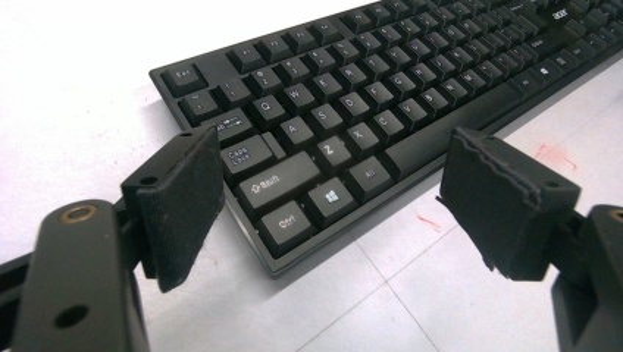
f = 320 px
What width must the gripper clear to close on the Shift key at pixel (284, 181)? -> ~1.6 centimetres
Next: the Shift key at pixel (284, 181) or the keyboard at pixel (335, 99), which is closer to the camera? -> the Shift key
